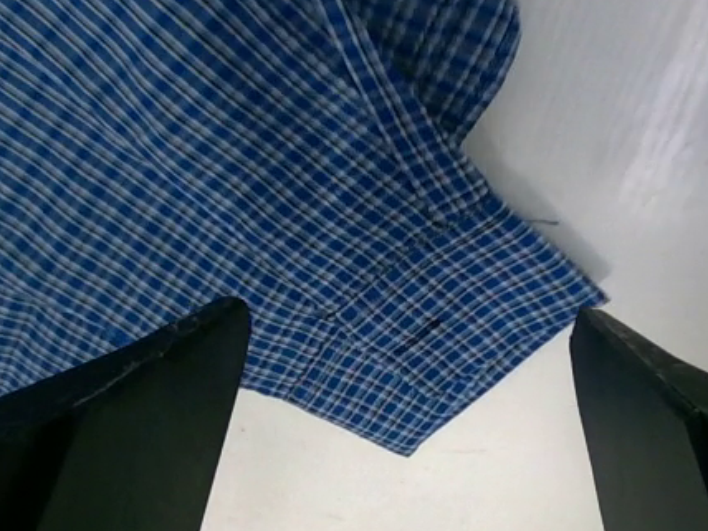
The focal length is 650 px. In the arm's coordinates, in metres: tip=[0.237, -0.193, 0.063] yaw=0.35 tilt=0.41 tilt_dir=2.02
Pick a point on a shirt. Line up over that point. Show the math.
Shirt: pixel (401, 356)
Where the gripper would land: (420, 234)
Gap right in the picture ~ -0.007 m
Gap up in the picture ~ -0.046 m
Picture right, in the arm's axes = (cos(yaw), sin(yaw)) = (cos(0.35), sin(0.35)) = (0.939, 0.343)
Picture up, in the arm's axes = (-sin(yaw), cos(yaw)) = (-0.343, 0.939)
Move = gap right * picture right + gap up * picture up = -0.007 * (0.939, 0.343) + (-0.046) * (-0.343, 0.939) = (0.009, -0.046) m
Target = tip + move = (0.237, -0.193) + (0.009, -0.046) = (0.246, -0.239) m
Length of the move = sqrt(0.009**2 + (-0.046)**2) = 0.047 m
Lined up to begin with (within 0.02 m)? 0.047 >= 0.02, so no
